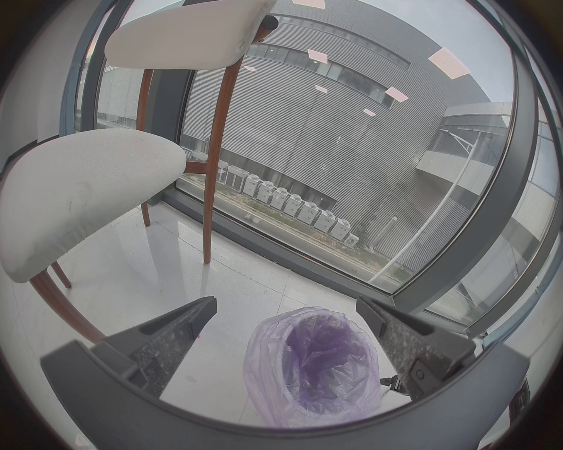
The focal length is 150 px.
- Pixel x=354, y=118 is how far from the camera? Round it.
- 42 centimeters
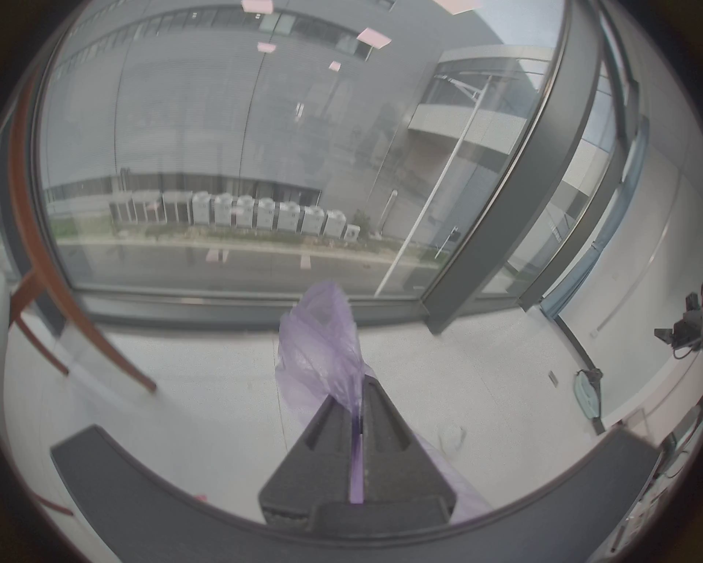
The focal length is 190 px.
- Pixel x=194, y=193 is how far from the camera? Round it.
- 30 centimeters
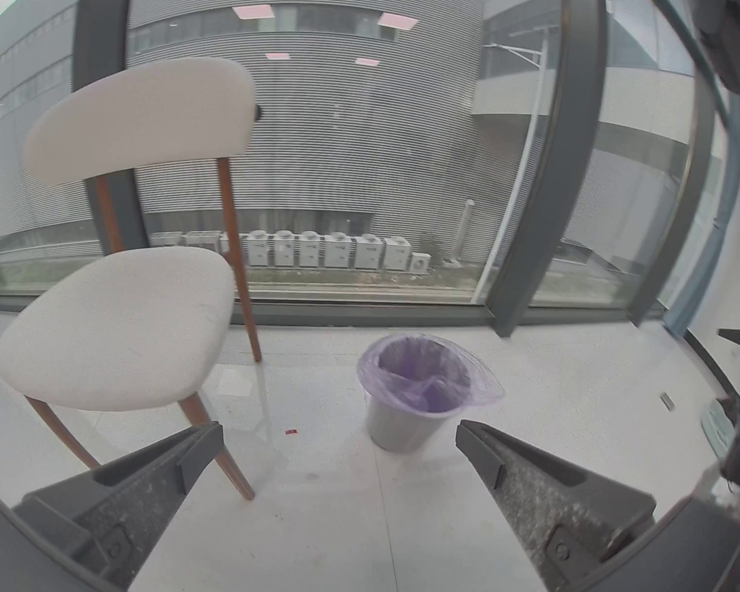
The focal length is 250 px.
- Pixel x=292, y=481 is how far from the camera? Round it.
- 48 centimeters
